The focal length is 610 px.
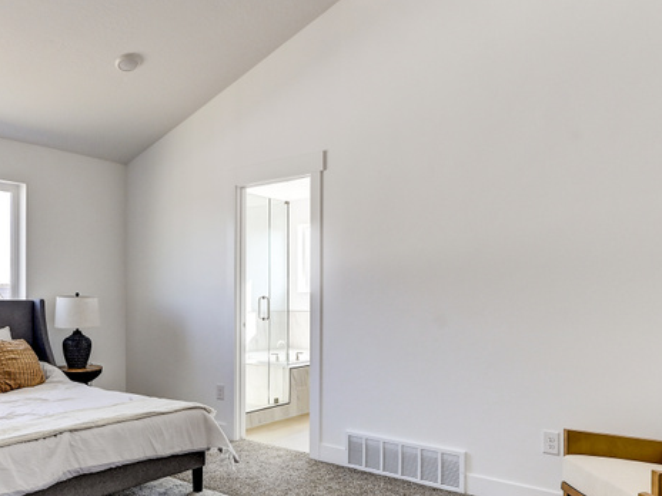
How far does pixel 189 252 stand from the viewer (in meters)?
5.12

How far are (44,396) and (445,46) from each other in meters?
3.31

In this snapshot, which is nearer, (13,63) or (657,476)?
(657,476)

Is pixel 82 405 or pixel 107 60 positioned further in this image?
pixel 107 60

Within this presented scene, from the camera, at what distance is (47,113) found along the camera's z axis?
14.8ft

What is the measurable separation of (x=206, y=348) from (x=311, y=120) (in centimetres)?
199

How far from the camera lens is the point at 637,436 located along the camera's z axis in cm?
334

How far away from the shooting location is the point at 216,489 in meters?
3.54

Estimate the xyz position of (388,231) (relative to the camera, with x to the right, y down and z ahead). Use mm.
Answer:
(334, -91, 4120)

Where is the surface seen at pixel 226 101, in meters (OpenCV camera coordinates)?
(-0.88, -1.16, 4.96)

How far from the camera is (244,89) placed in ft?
15.9

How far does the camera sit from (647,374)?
3.33 metres

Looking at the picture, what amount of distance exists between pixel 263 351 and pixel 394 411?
1894mm

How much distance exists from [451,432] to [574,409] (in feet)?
2.29

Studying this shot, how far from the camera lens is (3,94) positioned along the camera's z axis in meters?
4.12

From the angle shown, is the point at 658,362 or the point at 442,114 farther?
the point at 442,114

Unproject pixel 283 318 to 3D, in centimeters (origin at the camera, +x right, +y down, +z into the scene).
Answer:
(-50, 70, 593)

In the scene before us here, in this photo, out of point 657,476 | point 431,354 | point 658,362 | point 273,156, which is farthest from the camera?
point 273,156

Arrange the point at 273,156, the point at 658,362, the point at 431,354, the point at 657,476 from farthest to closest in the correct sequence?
the point at 273,156, the point at 431,354, the point at 658,362, the point at 657,476

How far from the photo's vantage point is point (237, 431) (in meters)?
4.78

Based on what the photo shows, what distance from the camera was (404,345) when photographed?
13.1ft

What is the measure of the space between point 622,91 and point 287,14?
2.10m

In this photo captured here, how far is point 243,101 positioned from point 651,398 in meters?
3.34
